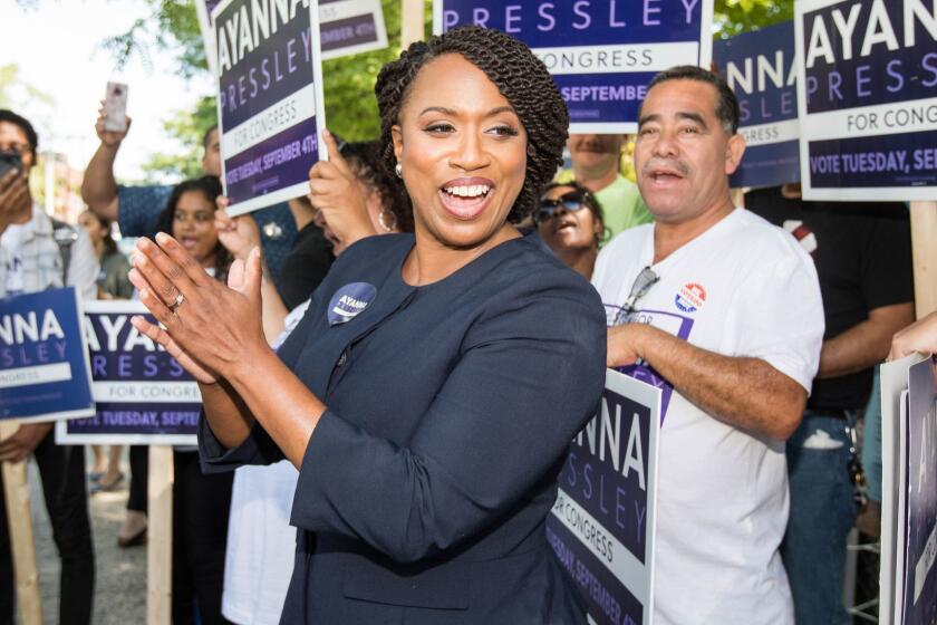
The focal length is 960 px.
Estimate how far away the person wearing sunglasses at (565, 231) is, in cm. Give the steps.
Edges: (576, 183), (576, 271)
Real size ~ 35.0 cm
Apparent size = 271 - 183 = 88 px
Depth = focal length * real size / apparent size = 960 * 35.0 / 88 = 381.8 cm
